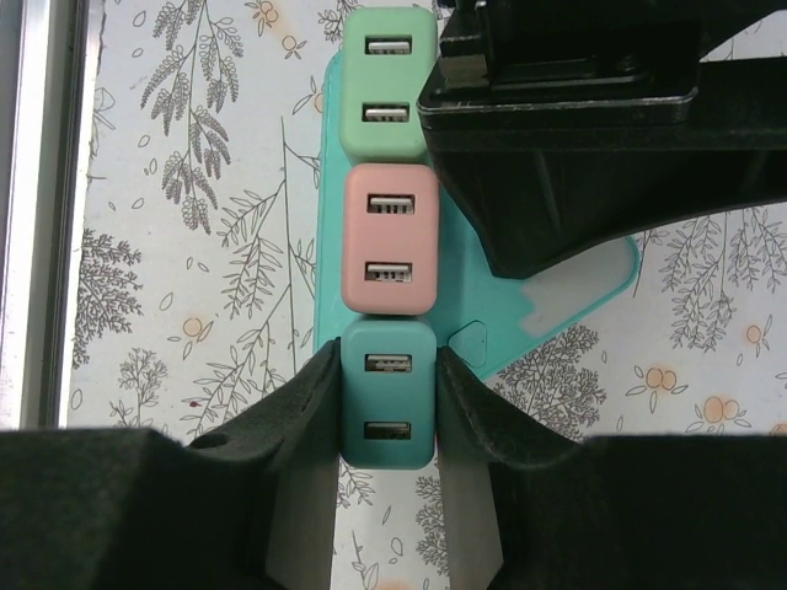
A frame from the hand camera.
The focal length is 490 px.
<question>Please estimate the real-world length of the pink plug located at <390, 240>, taking its longest visible dimension. Answer in metres. Just the number.</question>
<answer>0.039</answer>
<question>Grasp planning: width of the teal plug located at <387, 393> (metres)? Just the number.</question>
<answer>0.019</answer>
<question>What gripper opening do I need for the pink plug located at <390, 240> (metres)? Just the number.</question>
<answer>0.025</answer>
<question>What is the distance between the camera and the green plug located at <387, 86> (metres)? Just the number.</question>
<answer>0.128</answer>
<question>Measure the teal plug located at <387, 393> for me, longest side. Answer in metres. Just the number.</question>
<answer>0.039</answer>
